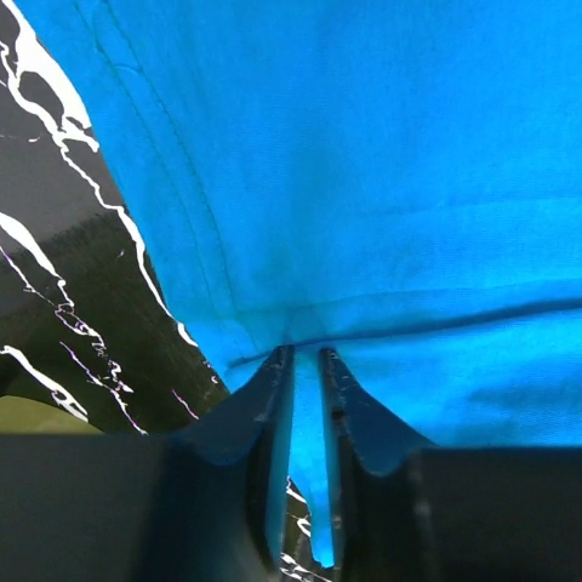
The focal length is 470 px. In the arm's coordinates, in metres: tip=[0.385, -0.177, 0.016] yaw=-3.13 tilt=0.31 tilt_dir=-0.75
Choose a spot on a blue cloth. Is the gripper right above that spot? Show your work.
Blue cloth: at (439, 190)
Going straight down, the gripper lands at: (307, 356)
Gap right in the picture: about 0.031 m
Gap up in the picture: about 0.062 m
Picture right, in the arm's axes = (cos(yaw), sin(yaw)) = (cos(-3.13), sin(-3.13)) = (-1.000, -0.012)
Picture up, in the arm's axes = (-sin(yaw), cos(yaw)) = (0.012, -1.000)
Move = gap right * picture right + gap up * picture up = 0.031 * (-1.000, -0.012) + 0.062 * (0.012, -1.000) = (-0.030, -0.062) m
Target = tip + move = (0.385, -0.177) + (-0.030, -0.062) = (0.355, -0.239) m
Distance to move = sqrt((-0.030)^2 + (-0.062)^2) = 0.069 m
Lined up (within 0.02 m)? 0.069 >= 0.02, so no
